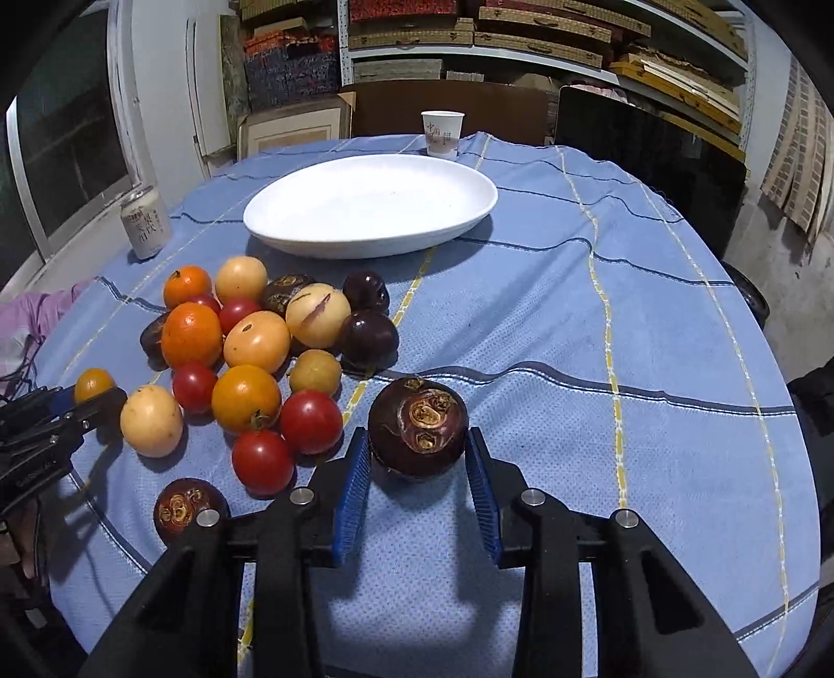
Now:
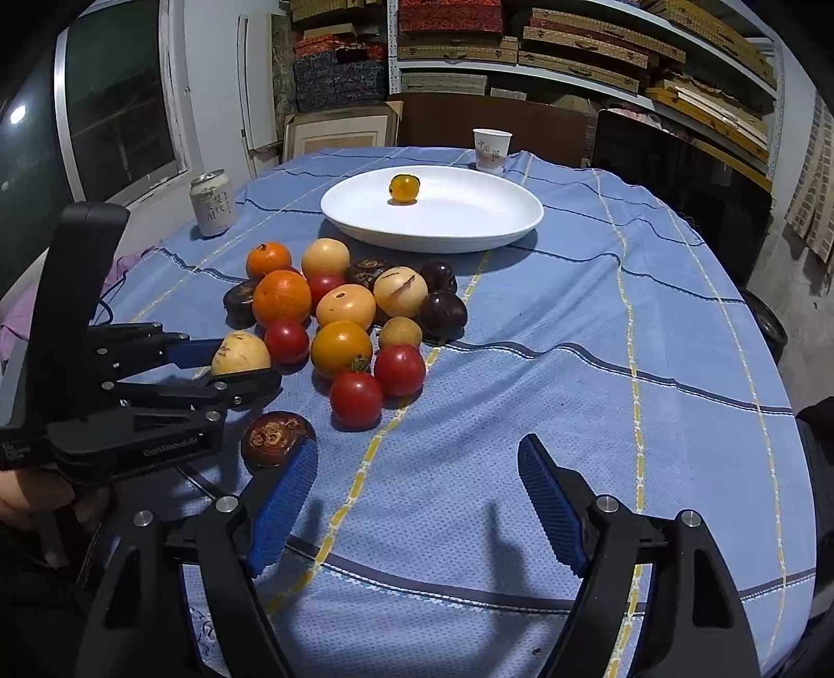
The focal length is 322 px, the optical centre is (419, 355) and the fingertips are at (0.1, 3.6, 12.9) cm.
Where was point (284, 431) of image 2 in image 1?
[188, 505]
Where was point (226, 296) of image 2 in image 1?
[143, 335]
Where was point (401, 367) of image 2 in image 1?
[307, 421]
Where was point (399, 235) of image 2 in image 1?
[324, 242]
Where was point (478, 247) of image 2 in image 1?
[419, 246]
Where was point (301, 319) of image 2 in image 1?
[208, 361]
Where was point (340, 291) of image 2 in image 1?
[247, 323]
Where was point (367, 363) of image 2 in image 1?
[269, 419]
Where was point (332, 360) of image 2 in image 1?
[232, 416]
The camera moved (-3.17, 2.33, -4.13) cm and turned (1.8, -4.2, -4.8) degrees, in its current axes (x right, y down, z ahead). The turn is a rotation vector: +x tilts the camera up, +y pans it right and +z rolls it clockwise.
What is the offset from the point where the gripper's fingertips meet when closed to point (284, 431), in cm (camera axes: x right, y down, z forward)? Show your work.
Same point in image 1: (188, 505)
Lens distortion: too large to triangulate
Depth by eye ≈ 15.1 cm
Right of the camera ≈ -6.9 cm
Down from the camera ≈ 3.9 cm
Offset = (right, down, depth) - fingertips = (-6.9, 3.9, 15.1) - (0.1, 3.6, 12.9) = (-7.0, 0.3, 2.2) cm
Would closing now pinch that exact spot? no
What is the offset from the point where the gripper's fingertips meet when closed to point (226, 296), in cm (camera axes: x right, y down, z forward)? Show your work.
Same point in image 1: (143, 335)
Lens distortion: too large to triangulate
Depth by eye ≈ 23.2 cm
Right of the camera ≈ -16.2 cm
Down from the camera ≈ -5.0 cm
Offset = (right, down, depth) - fingertips = (-16.2, -5.0, 23.2) - (0.1, 3.6, 12.9) = (-16.3, -8.6, 10.3) cm
Would closing now pinch that exact spot? no
